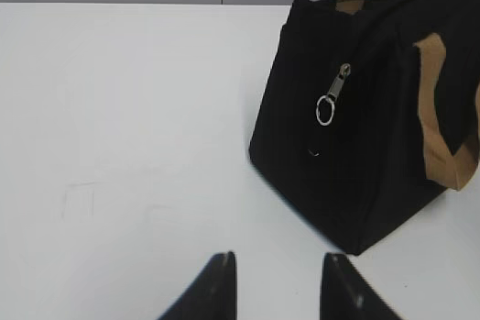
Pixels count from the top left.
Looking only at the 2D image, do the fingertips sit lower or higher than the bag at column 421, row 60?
The fingertips are lower in the 2D image.
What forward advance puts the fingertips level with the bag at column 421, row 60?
Still 18.8 centimeters.
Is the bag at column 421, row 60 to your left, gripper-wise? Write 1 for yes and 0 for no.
0
